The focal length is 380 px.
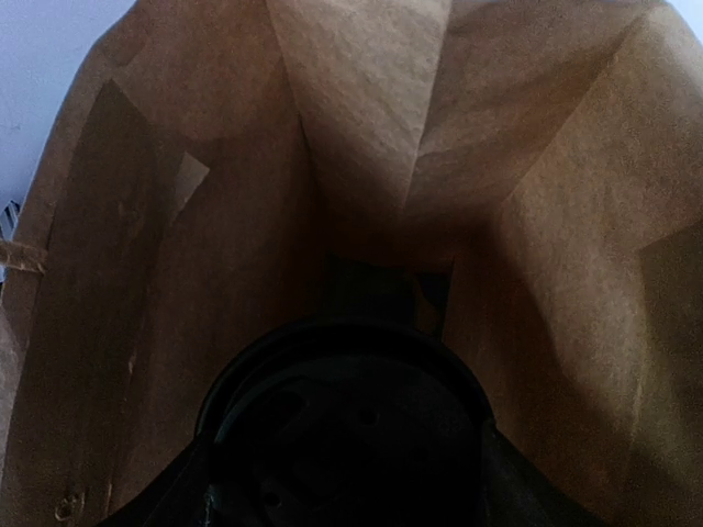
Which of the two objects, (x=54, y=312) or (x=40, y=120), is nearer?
(x=54, y=312)

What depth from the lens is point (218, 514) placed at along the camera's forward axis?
77mm

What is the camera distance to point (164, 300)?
0.094 meters

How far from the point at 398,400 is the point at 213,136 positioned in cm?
8.6

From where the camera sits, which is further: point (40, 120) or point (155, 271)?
point (40, 120)

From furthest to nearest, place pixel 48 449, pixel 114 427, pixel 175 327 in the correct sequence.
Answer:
pixel 175 327 → pixel 114 427 → pixel 48 449

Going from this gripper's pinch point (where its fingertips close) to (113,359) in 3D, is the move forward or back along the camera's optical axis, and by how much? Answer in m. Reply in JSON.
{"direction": "back", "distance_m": 0.018}

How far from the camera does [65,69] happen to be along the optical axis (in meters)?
0.376

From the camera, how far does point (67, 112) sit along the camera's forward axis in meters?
0.053

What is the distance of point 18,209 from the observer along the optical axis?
0.440m

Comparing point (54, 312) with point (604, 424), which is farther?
point (604, 424)

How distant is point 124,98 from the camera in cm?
6.6

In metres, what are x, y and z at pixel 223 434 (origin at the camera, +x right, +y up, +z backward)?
(-0.028, -0.042, -0.081)

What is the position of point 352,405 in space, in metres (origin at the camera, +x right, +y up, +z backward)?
(0.002, -0.034, -0.084)

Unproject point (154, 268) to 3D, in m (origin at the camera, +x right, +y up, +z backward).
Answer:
(-0.047, -0.002, -0.088)

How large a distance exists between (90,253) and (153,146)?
0.096ft

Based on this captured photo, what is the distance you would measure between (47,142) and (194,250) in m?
0.058

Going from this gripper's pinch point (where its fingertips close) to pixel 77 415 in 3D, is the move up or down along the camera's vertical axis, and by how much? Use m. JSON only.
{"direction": "up", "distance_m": 0.018}

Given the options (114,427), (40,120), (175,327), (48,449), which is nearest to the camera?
(48,449)

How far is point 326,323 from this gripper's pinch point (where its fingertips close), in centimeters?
3.6

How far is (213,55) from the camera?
3.49 inches

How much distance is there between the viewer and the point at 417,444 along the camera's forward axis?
0.269 feet

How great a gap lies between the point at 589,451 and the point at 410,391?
2.88 inches

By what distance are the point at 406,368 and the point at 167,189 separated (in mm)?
73

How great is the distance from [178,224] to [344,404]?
0.207 ft

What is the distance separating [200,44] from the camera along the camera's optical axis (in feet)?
0.270

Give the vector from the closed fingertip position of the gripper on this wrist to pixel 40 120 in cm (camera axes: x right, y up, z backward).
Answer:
(-42.8, 25.0, -29.7)
